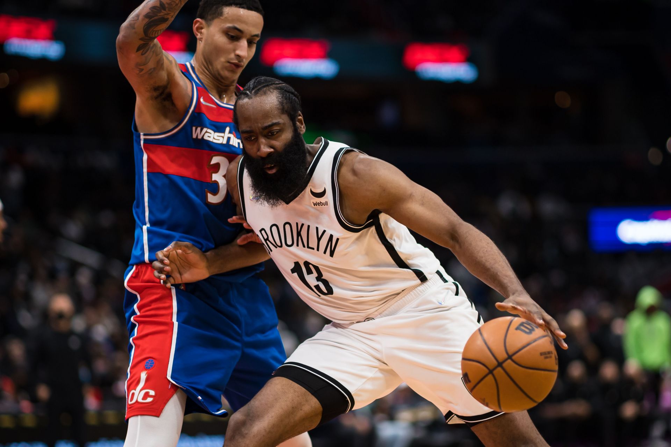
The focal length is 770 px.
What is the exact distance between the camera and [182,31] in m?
17.6

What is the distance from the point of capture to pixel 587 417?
36.7 feet

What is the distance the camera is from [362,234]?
13.3ft

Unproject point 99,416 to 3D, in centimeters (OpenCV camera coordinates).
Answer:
(-278, 228, 909)

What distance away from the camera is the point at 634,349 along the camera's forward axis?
12.6 metres

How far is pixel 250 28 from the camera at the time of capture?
173 inches

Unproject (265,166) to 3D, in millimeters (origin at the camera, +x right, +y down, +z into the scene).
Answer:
(-361, -291, 3947)

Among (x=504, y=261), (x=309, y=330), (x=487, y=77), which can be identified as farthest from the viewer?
(x=487, y=77)

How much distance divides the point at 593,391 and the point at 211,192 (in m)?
8.68

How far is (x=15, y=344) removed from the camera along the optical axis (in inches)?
388

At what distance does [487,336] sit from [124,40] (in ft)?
7.57

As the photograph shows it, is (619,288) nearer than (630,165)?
Yes

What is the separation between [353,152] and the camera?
4.09m

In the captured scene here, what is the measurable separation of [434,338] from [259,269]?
1.18 metres

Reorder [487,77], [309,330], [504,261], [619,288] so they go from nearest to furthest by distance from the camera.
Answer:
[504,261], [309,330], [619,288], [487,77]

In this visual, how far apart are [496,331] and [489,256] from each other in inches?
14.1

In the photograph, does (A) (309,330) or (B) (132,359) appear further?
(A) (309,330)

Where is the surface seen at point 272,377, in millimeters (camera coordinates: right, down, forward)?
(-334, 813, 4055)

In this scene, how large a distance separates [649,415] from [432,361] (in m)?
8.78

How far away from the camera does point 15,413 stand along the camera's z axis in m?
8.63

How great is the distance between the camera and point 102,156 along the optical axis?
16984 mm

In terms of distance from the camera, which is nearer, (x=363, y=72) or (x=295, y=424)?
(x=295, y=424)

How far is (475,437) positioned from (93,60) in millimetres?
12187
